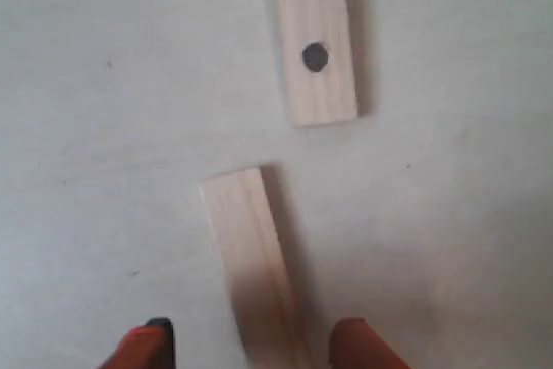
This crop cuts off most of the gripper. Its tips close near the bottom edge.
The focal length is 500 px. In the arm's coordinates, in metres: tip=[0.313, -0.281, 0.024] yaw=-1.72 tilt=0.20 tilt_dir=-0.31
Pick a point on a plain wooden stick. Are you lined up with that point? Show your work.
Plain wooden stick: pixel (259, 305)
Going straight down, the gripper lands at: (255, 322)
Offset right in the picture ≈ 0.001 m
Offset up in the picture ≈ 0.004 m
Picture right, in the arm's axes = (cos(yaw), sin(yaw)) = (cos(-1.72), sin(-1.72)) = (-0.149, -0.989)
Picture up, in the arm's axes = (-sin(yaw), cos(yaw)) = (0.989, -0.149)
Move = offset right * picture right + offset up * picture up = 0.001 * (-0.149, -0.989) + 0.004 * (0.989, -0.149) = (0.004, -0.002) m
New position = tip + move = (0.313, -0.281) + (0.004, -0.002) = (0.317, -0.283) m
Length of the move = sqrt(0.004^2 + (-0.002)^2) = 0.004 m
Lined up (within 0.02 m)? 0.004 < 0.02, so yes
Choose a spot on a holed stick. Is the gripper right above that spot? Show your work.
Holed stick: pixel (317, 60)
Going straight down, the gripper lands at: (255, 322)
Offset right in the picture ≈ 0.016 m
Offset up in the picture ≈ 0.070 m
Picture right, in the arm's axes = (cos(yaw), sin(yaw)) = (cos(-1.72), sin(-1.72)) = (-0.149, -0.989)
Picture up, in the arm's axes = (-sin(yaw), cos(yaw)) = (0.989, -0.149)
Move = offset right * picture right + offset up * picture up = 0.016 * (-0.149, -0.989) + 0.070 * (0.989, -0.149) = (0.067, -0.026) m
New position = tip + move = (0.313, -0.281) + (0.067, -0.026) = (0.380, -0.307) m
Length of the move = sqrt(0.067^2 + (-0.026)^2) = 0.072 m
Lined up (within 0.02 m)? 0.072 >= 0.02, so no
